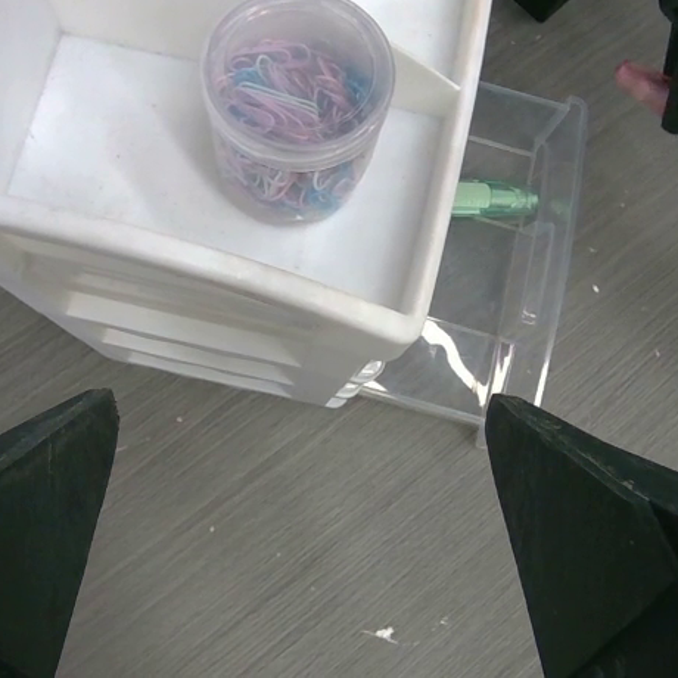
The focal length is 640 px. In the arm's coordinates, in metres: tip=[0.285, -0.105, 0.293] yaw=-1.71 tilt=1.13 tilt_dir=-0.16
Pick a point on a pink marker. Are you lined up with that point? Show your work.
Pink marker: pixel (641, 80)
Going straight down, the gripper lands at: (285, 461)
Gap right in the image ≈ 0.210 m
Gap up in the image ≈ 0.219 m
Image right, in the arm's axes = (cos(yaw), sin(yaw)) = (cos(-1.71), sin(-1.71)) = (-0.139, -0.990)
Image up, in the arm's axes = (-sin(yaw), cos(yaw)) = (0.990, -0.139)
Move = gap right * image right + gap up * image up = 0.210 * (-0.139, -0.990) + 0.219 * (0.990, -0.139) = (0.188, -0.238) m
Target = tip + move = (0.285, -0.105) + (0.188, -0.238) = (0.473, -0.343) m
Length of the move = sqrt(0.188^2 + (-0.238)^2) = 0.303 m
Lined up (within 0.02 m)? 0.303 >= 0.02, so no
